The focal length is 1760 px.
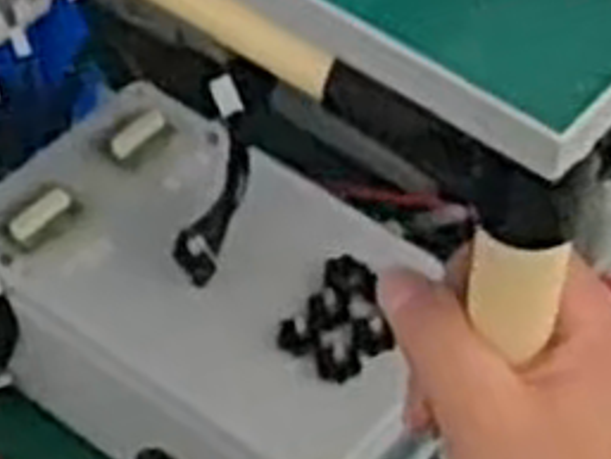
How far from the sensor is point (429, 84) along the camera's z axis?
0.484 metres

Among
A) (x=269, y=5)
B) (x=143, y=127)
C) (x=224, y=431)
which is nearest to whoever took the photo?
(x=269, y=5)

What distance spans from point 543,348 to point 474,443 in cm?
3.7

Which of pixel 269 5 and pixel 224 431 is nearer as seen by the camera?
pixel 269 5

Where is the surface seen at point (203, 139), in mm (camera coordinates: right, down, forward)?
(-56, -50, 976)

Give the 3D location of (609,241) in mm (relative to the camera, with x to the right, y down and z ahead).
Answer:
(174, 7, 1004)

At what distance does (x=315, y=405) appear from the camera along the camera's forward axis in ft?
2.829

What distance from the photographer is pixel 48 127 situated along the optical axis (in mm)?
973

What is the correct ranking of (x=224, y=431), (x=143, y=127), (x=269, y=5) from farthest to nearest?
(x=143, y=127)
(x=224, y=431)
(x=269, y=5)

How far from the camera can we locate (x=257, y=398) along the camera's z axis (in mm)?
858

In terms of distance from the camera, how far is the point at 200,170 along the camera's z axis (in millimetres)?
962

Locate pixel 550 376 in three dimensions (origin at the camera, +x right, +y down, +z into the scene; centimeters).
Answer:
(7.5, 4.5, 53.6)

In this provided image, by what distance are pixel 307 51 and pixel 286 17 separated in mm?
11

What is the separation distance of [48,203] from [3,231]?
0.030 meters

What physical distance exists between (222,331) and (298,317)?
39 mm

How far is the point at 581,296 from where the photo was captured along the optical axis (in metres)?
0.545

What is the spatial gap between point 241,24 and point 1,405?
0.507 meters

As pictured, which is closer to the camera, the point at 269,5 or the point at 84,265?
the point at 269,5

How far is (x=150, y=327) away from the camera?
886 mm

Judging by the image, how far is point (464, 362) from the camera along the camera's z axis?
543 millimetres

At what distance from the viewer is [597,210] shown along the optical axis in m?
0.997

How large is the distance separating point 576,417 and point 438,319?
0.170 feet

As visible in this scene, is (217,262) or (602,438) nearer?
(602,438)
